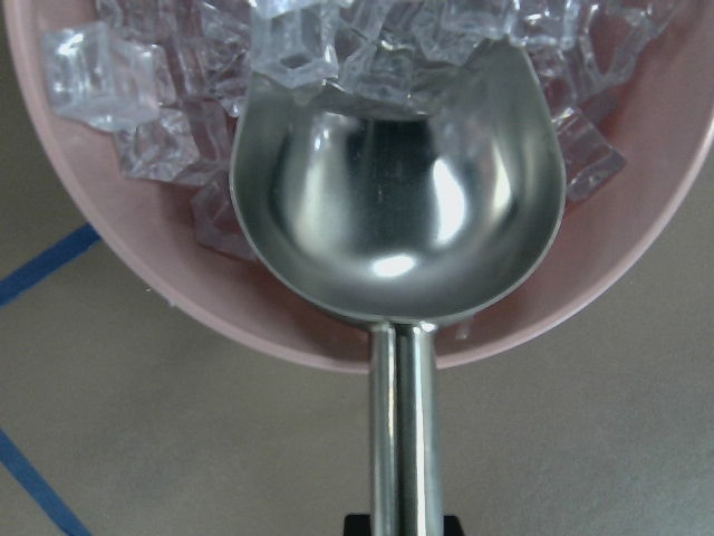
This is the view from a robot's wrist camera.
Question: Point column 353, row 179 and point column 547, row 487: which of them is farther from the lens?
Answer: Point column 547, row 487

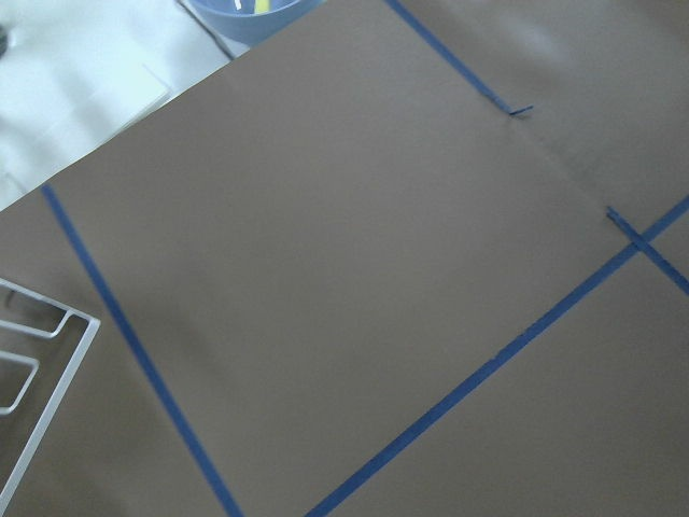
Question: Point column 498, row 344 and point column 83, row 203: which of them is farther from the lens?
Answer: Point column 83, row 203

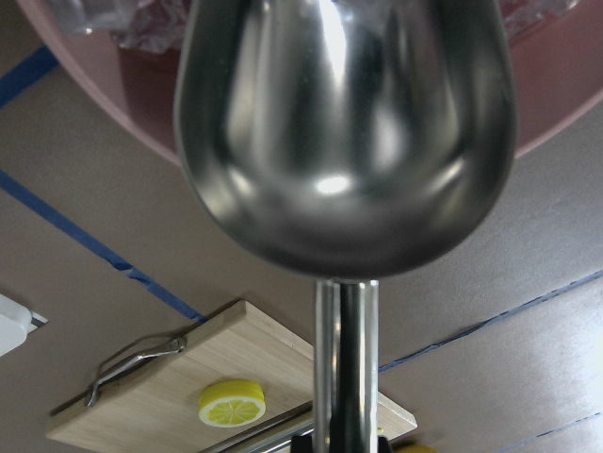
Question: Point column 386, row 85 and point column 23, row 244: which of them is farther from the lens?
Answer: Point column 23, row 244

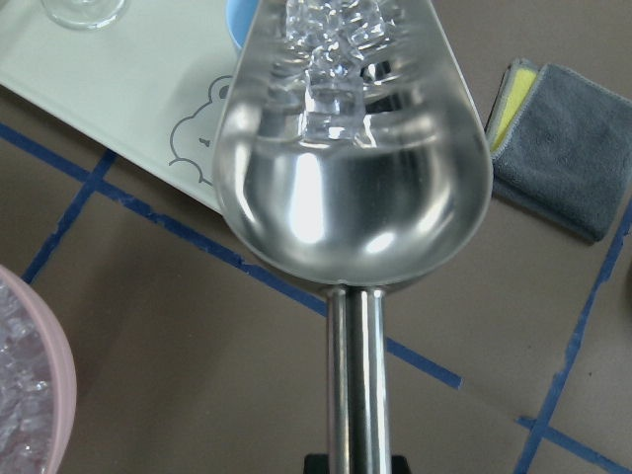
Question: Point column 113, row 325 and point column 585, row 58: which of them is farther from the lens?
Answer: Point column 585, row 58

